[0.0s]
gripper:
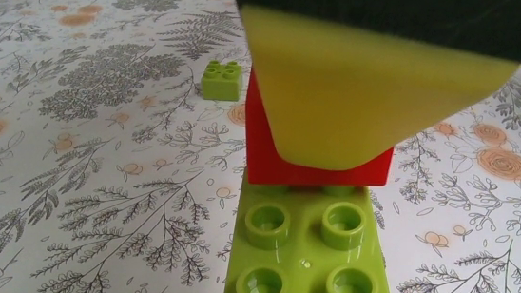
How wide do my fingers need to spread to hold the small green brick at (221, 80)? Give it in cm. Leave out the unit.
3.4
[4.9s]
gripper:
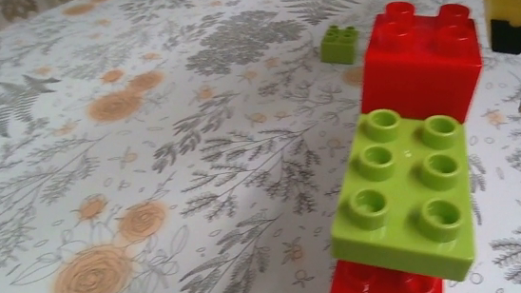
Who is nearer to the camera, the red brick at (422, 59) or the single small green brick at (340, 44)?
red brick
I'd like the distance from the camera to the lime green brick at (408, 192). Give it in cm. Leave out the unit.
9.0
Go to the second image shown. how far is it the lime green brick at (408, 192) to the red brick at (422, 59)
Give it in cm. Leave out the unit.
3.6
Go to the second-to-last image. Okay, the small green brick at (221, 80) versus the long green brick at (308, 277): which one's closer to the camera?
long green brick
